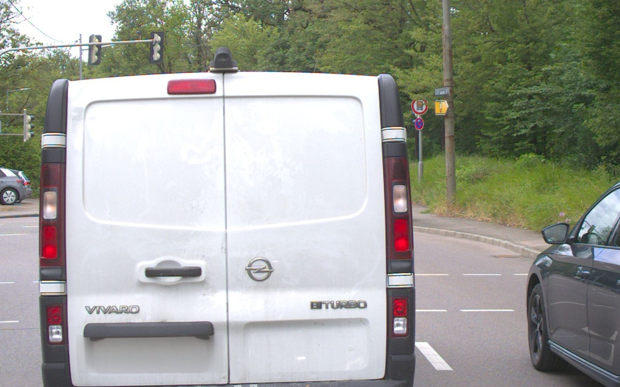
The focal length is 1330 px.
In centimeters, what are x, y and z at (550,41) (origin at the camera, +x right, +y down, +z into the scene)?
(705, -444, 3923)

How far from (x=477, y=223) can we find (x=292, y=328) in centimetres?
2266

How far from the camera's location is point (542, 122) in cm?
3716

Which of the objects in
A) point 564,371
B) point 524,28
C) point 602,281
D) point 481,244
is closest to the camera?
point 602,281

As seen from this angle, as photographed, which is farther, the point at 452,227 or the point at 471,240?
the point at 452,227

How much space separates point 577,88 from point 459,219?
9338 millimetres

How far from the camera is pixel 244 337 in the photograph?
19.9ft

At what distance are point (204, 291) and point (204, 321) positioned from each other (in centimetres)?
14

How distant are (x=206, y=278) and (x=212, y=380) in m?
0.47

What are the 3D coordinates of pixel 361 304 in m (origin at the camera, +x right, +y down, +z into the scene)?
(0.24, 0.51, 6.13)

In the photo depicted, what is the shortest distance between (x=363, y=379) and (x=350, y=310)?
0.32m

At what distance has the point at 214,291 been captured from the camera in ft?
20.0

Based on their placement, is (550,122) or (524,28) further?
(524,28)

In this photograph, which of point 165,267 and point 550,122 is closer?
point 165,267

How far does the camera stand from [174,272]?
607 cm

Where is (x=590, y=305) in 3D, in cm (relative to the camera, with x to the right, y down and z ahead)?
(174, 69, 832)

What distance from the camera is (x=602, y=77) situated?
34032 mm

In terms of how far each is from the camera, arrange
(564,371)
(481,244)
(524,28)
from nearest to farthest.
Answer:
(564,371) < (481,244) < (524,28)

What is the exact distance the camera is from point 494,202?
3066cm

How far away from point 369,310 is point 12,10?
194 ft

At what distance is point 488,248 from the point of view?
74.7ft

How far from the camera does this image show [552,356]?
31.0 ft

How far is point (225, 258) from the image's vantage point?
19.9 ft
